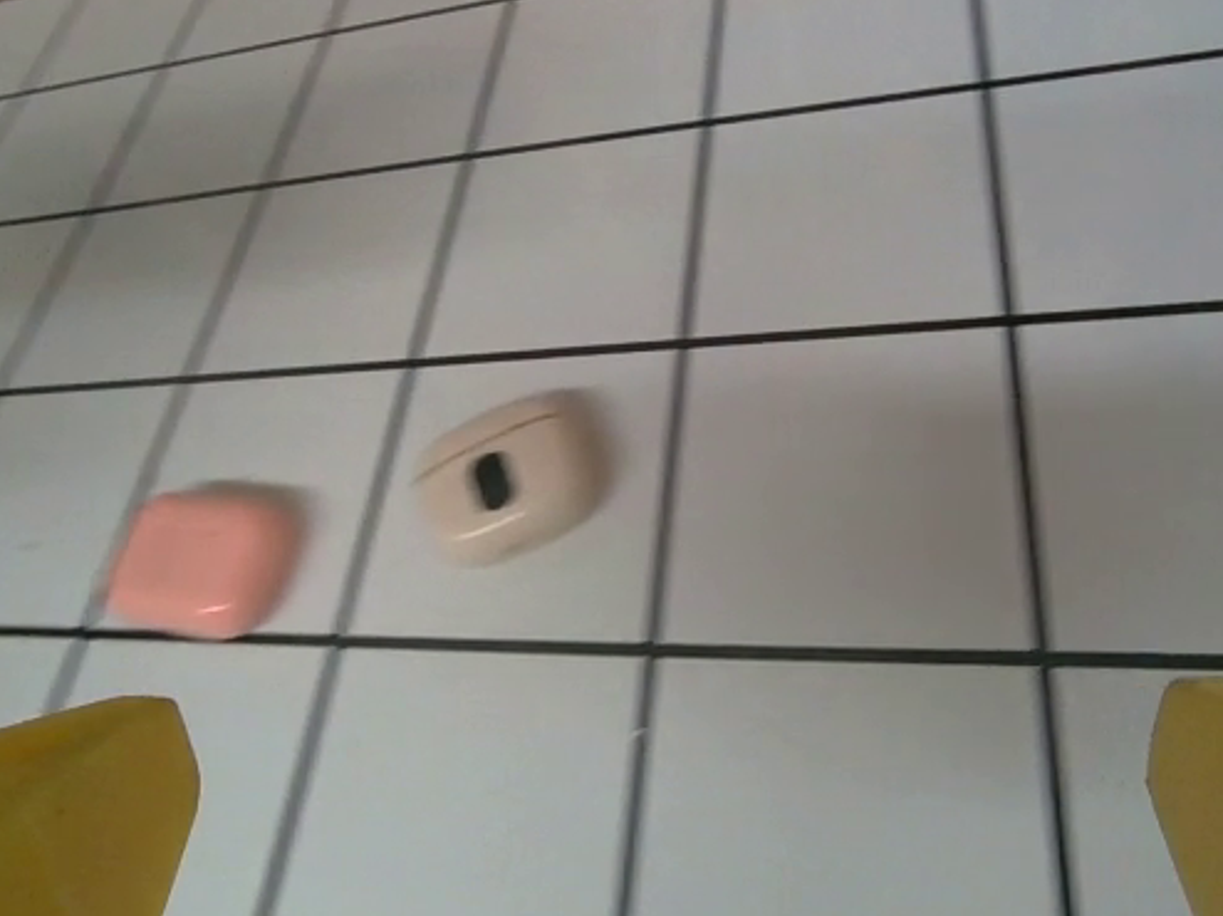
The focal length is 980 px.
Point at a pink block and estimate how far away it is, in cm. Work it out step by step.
Position in the image: (206, 563)
Edge pixels: (128, 543), (288, 575)
Apparent size = √((288 - 128)² + (575 - 543)²) = 163 px
True size ≈ 5.4 cm
Distance = focal length · true size / apparent size = 980 · 5.4 / 163 = 32.5 cm
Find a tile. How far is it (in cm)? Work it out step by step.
Position in the image: (783, 558)
Edge pixels: (677, 488), (1013, 488)
Apparent size = 1013 - 677 = 336 px
True size ≈ 9.4 cm
Distance = focal length · true size / apparent size = 980 · 9.4 / 336 = 27.4 cm
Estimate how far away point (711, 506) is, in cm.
28.4
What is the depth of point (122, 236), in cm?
44.0
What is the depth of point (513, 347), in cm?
33.8
